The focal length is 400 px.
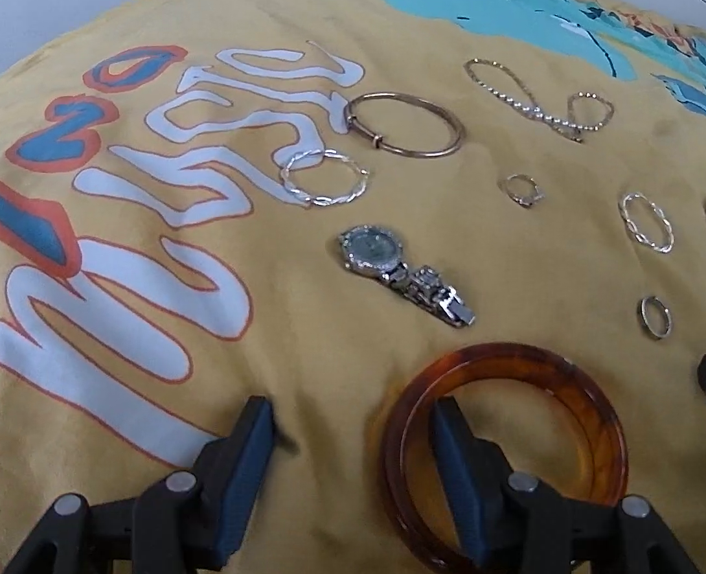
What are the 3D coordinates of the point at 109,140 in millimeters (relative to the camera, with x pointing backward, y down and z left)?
(-178, -82, 133)

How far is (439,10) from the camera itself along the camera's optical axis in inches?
13.89

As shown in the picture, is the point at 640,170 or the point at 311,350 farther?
the point at 640,170

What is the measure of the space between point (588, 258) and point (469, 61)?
19.4 cm

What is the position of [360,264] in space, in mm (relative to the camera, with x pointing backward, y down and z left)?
(-140, -8, -3)

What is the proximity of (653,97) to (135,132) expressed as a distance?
1.456 feet

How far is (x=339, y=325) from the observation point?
121 mm

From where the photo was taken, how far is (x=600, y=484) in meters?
0.092

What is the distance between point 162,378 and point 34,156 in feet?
0.629

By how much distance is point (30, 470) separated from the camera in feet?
0.261

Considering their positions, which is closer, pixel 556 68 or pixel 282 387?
pixel 282 387

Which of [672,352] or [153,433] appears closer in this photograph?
[153,433]

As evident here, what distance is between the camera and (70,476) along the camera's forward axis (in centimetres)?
8.2

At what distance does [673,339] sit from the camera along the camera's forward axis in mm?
128

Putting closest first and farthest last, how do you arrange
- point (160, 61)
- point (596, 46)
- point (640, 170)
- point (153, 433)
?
point (153, 433), point (640, 170), point (160, 61), point (596, 46)

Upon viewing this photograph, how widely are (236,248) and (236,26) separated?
0.276 meters

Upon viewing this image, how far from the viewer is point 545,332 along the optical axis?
0.128 m

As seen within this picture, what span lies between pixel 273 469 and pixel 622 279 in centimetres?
15.8

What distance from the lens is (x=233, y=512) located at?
0.071m

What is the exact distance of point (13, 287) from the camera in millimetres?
115

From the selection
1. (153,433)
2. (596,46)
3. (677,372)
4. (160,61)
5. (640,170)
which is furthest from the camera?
(596,46)

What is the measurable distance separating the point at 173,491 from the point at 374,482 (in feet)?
0.167

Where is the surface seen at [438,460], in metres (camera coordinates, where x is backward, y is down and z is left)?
(-0.099, 0.047, -0.023)
